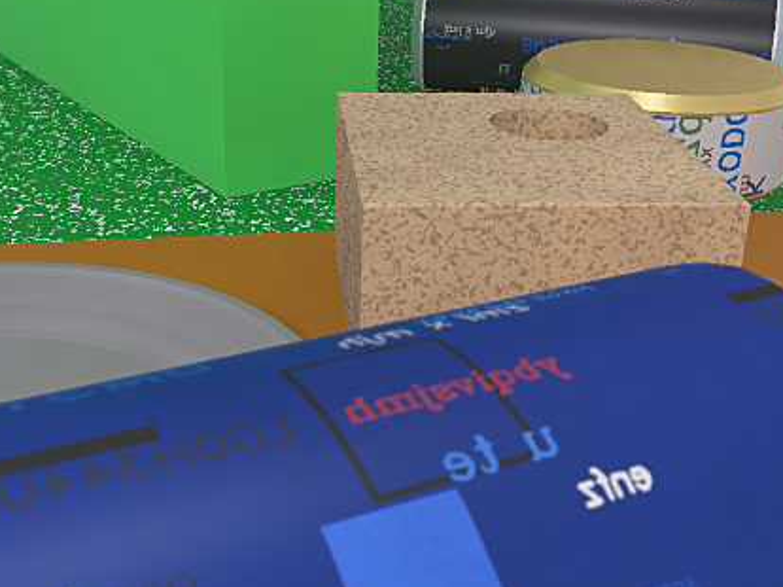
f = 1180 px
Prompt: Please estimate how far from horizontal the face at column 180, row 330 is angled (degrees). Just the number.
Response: 23

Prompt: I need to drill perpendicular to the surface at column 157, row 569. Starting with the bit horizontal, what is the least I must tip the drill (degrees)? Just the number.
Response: 65

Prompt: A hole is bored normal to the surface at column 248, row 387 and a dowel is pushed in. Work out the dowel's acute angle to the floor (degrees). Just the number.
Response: 85

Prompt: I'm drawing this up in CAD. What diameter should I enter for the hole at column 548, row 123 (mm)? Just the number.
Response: 28

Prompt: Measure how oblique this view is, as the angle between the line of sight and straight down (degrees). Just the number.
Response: 66

